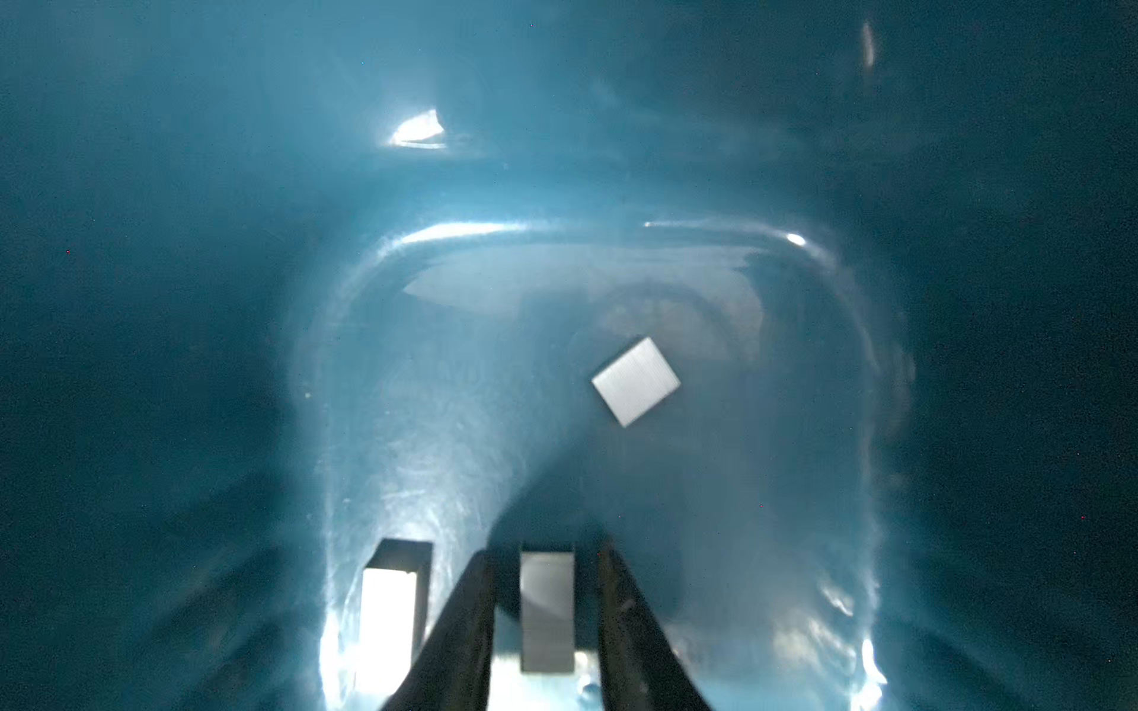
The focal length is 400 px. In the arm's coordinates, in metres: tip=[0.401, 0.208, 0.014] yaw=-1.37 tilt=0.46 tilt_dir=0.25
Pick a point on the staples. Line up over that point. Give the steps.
Staples: at (547, 609)
Where the gripper would land: (543, 573)
Error right in the picture ≈ 0.001 m
Error up in the picture ≈ -0.007 m
Picture right, in the arm's axes = (cos(yaw), sin(yaw)) = (cos(-1.37), sin(-1.37)) = (0.199, -0.980)
Picture up, in the arm's axes = (-sin(yaw), cos(yaw)) = (0.980, 0.199)
Move = error right × picture right + error up × picture up = 0.001 × (0.199, -0.980) + (-0.007) × (0.980, 0.199) = (-0.007, -0.002) m
Target = tip + move = (0.401, 0.208) + (-0.007, -0.002) = (0.394, 0.206) m
Length of the move = √((-0.007)² + (-0.002)²) = 0.007 m
Lined up before moving (within 0.02 m)? 0.007 < 0.02, so yes
